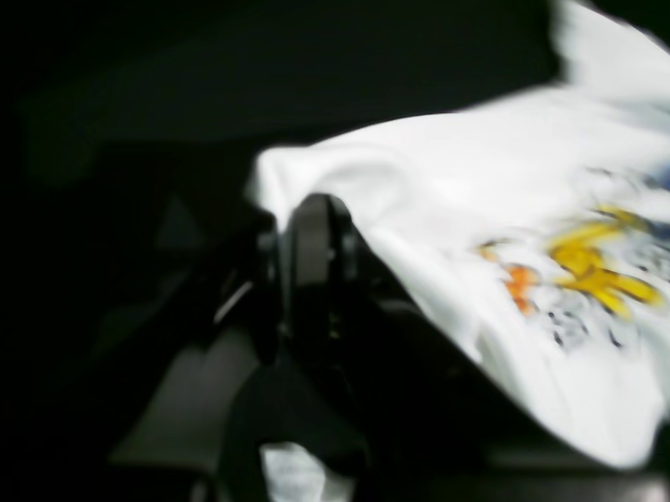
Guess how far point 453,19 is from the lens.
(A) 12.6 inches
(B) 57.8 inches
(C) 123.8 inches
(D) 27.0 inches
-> A
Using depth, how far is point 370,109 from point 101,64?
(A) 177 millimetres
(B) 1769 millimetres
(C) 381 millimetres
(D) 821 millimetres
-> A
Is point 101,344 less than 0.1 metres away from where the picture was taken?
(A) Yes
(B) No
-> B
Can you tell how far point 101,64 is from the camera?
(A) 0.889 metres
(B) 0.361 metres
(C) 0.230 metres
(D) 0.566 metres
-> C
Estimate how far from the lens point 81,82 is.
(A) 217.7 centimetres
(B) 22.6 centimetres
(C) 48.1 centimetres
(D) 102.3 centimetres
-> B
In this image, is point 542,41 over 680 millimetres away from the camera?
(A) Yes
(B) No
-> B
